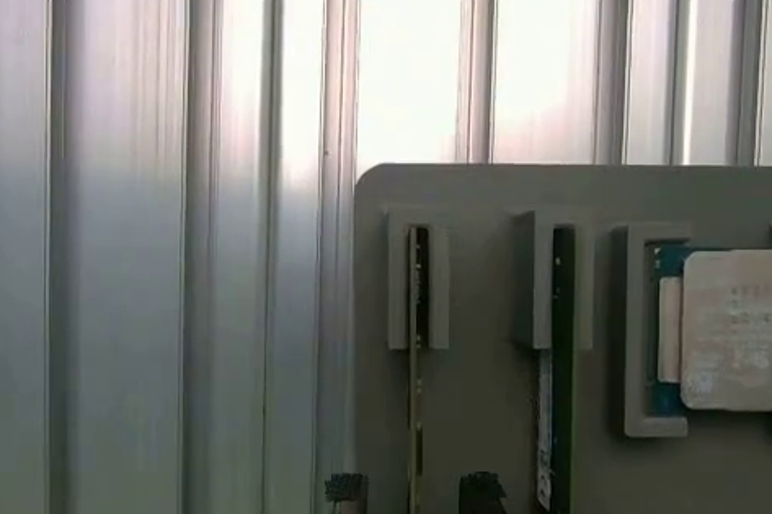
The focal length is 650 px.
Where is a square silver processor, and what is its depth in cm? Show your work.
Location: (759, 345)
Endpoints: (757, 250), (757, 410)
Size in pixels = 410 − 250 = 160 px
Physical size ≈ 4.3 cm
Distance = focal length × physical size / size in pixels = 650 × 4.3 / 160 = 17.5 cm
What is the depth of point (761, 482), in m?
0.186
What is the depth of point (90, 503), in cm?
19.1
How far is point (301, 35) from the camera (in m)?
0.188
